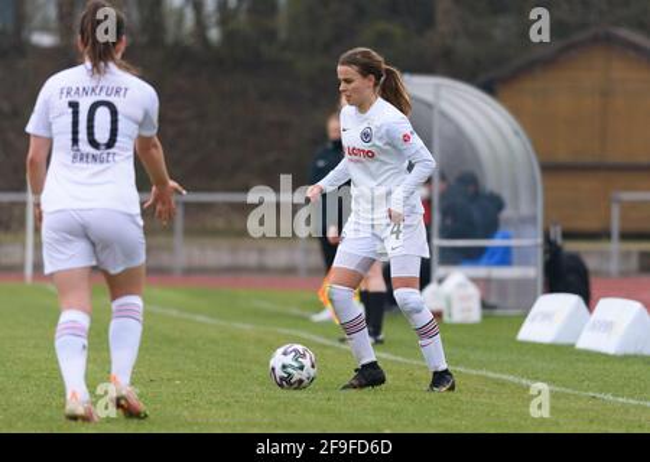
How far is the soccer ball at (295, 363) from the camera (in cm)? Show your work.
Opposite edges: (269, 366), (316, 366)
True span ≈ 29.3 cm
Span in pixels = 316 - 269 = 47 px
Focal length ≈ 3250 px
Depth = focal length · true span / span in pixels = 3250 · 29.3 / 47 = 2026.1 cm
